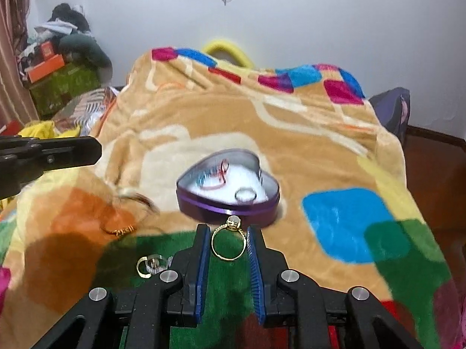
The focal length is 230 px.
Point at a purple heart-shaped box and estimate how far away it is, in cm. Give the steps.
Pixel: (201, 209)
Edges: (176, 188), (279, 188)
Size in pixels = 279 - 176 = 103 px
Physical size ~ 9.9 cm
Depth = focal length * physical size / size in pixels = 230 * 9.9 / 103 = 22.1 cm
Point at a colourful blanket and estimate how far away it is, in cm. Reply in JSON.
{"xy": [349, 225], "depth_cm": 20.5}
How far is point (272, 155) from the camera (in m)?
0.31
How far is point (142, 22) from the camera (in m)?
1.26
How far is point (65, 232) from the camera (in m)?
0.18
